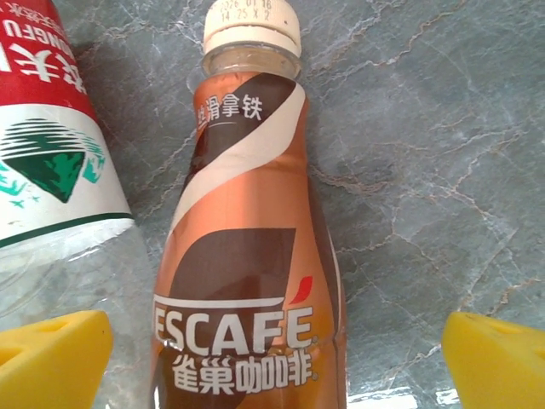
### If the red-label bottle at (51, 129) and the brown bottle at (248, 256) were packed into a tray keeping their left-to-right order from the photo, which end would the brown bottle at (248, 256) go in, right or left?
right

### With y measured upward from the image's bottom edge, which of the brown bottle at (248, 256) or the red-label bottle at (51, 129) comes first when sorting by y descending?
the red-label bottle

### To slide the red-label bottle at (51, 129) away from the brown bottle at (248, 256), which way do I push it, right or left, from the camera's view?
left

